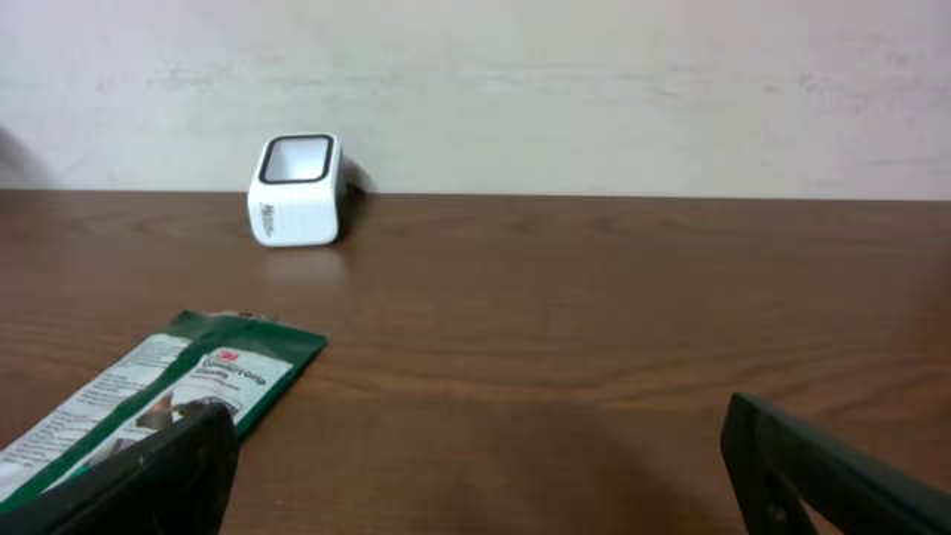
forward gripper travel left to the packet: 20.0 cm
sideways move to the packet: left by 17.0 cm
